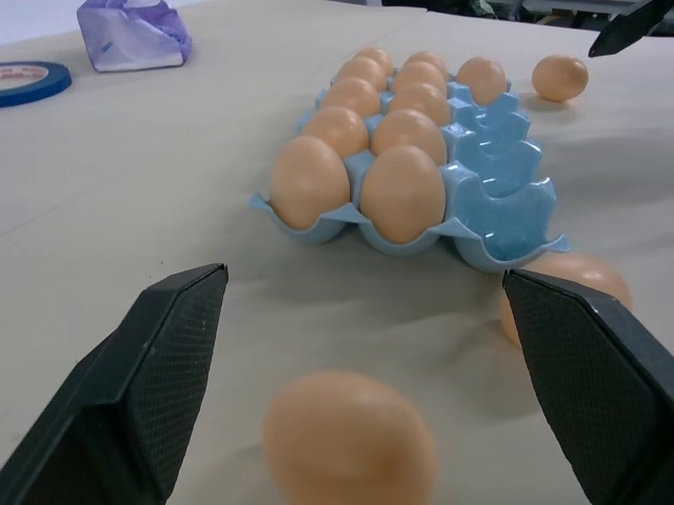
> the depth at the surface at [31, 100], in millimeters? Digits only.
415
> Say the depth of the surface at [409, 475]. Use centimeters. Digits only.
10.8
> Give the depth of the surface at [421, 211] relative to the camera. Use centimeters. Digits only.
18.3
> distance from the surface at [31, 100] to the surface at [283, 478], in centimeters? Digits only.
47.5
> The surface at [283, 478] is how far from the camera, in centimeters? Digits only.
11.2
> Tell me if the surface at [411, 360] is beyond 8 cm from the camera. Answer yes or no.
yes
